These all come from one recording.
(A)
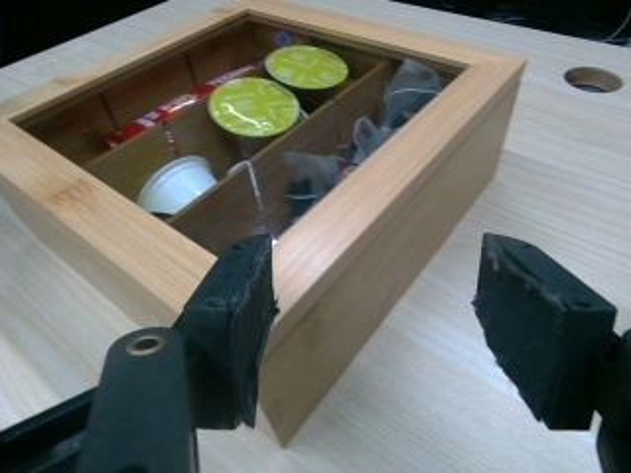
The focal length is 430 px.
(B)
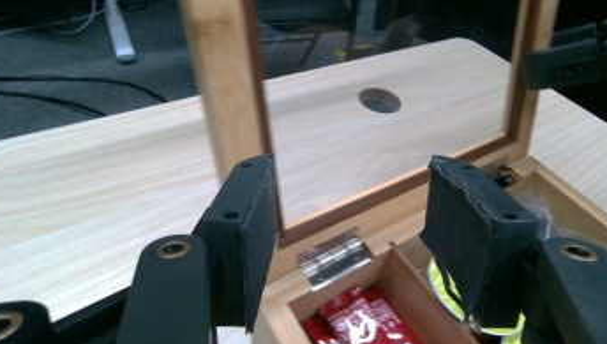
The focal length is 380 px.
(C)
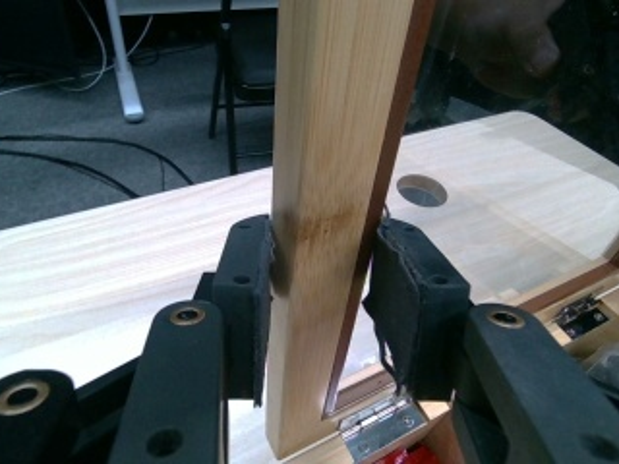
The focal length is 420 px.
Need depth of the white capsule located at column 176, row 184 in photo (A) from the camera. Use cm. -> Roughly 24.0 centimeters
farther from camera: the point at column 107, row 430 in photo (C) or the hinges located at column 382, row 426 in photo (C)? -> The hinges located at column 382, row 426 in photo (C)
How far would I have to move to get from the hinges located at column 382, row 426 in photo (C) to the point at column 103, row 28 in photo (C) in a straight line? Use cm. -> Roughly 197.7 centimeters
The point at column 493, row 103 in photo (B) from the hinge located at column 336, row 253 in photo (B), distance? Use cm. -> Roughly 15.0 centimeters
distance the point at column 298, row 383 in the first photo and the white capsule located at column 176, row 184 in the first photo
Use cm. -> Roughly 13.1 centimeters
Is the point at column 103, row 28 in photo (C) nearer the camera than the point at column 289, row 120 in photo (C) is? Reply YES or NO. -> NO
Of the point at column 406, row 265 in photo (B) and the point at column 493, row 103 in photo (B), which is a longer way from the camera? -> The point at column 493, row 103 in photo (B)
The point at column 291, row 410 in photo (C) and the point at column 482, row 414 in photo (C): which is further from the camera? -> The point at column 291, row 410 in photo (C)
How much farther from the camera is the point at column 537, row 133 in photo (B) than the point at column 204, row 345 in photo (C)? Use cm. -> 36.6 centimeters
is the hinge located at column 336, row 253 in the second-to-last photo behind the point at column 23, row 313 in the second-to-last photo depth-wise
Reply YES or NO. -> YES
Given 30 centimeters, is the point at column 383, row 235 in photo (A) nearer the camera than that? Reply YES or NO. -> YES
